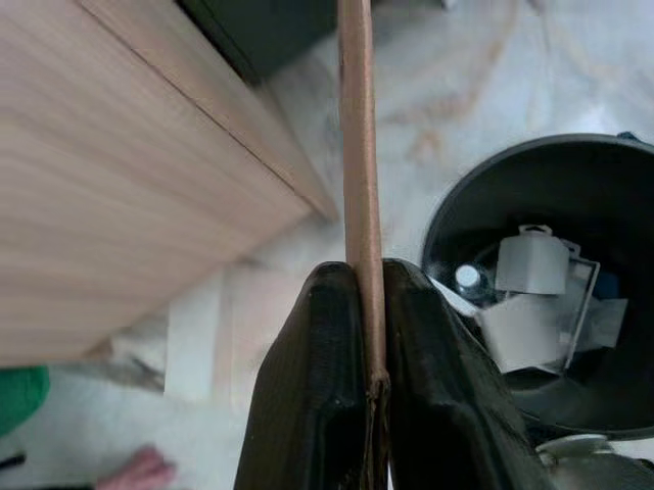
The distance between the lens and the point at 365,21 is 0.090 metres.
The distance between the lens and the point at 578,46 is 0.719 metres.
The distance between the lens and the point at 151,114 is 0.348 metres.
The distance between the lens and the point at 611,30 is 0.708 metres.
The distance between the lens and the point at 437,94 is 0.781 metres.
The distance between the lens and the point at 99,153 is 0.361 metres.
